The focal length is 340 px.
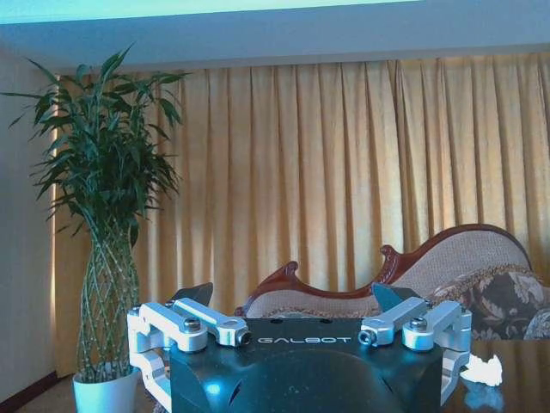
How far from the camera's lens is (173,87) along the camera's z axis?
103.35 inches

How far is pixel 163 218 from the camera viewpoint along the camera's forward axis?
2.589m

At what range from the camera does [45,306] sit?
8.073 feet

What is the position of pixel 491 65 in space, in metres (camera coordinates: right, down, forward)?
(1.651, -1.110, 2.589)

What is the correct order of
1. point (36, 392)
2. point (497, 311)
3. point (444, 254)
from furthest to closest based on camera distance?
point (36, 392), point (444, 254), point (497, 311)

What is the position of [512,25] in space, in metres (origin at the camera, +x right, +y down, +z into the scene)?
(1.468, -1.148, 2.097)

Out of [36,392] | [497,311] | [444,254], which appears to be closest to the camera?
[497,311]

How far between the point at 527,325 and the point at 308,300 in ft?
3.460

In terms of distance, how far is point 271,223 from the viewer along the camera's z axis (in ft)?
8.383

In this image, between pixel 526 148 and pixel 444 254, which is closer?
pixel 444 254

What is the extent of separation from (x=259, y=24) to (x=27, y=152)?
1.822 meters

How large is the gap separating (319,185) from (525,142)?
1.591m

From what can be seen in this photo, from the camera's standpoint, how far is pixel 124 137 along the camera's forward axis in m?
2.095

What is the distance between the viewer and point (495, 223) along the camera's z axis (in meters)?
2.477

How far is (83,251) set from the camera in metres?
2.544

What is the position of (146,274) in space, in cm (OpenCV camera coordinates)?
(-98.6, 49.1, 255.5)

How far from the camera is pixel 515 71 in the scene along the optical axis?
2579 millimetres

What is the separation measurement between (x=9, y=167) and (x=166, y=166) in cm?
109.7

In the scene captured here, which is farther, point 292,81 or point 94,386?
point 292,81

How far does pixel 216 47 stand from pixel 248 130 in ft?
2.029

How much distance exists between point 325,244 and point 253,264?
55.4cm

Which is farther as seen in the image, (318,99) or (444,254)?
(318,99)

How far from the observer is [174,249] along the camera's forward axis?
8.425ft
